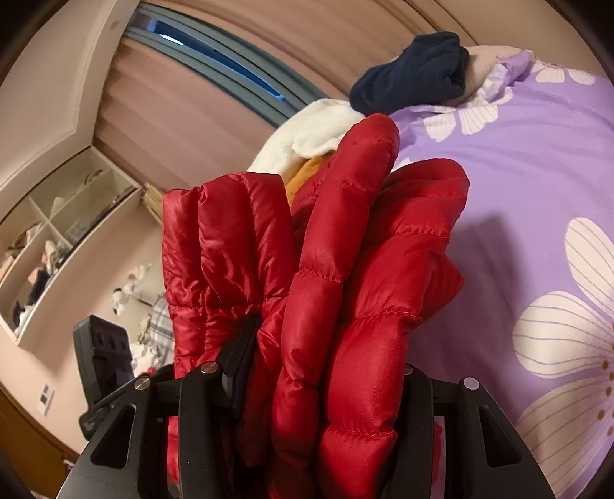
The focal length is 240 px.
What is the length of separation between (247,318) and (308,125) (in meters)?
0.561

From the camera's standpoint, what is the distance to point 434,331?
165mm

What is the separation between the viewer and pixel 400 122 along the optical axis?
1.176 feet

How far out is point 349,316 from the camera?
7.9 centimetres

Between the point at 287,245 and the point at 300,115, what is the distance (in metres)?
0.605

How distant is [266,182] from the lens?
0.108 meters

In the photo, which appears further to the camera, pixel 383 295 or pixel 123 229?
pixel 123 229

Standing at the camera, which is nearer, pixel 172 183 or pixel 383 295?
pixel 383 295

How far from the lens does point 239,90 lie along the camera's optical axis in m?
1.010

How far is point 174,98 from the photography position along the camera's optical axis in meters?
1.050

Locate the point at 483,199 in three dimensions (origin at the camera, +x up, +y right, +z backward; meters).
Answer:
(0.059, 0.162, -0.167)

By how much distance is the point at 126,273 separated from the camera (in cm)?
136.8

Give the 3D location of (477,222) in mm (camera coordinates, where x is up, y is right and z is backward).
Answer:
(36, 149, -164)

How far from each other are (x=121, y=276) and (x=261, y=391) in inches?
71.49

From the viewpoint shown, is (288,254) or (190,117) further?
(190,117)

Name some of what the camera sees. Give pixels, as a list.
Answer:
- navy garment (415, 65)

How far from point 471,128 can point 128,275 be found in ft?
6.272

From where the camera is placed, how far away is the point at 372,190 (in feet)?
0.281
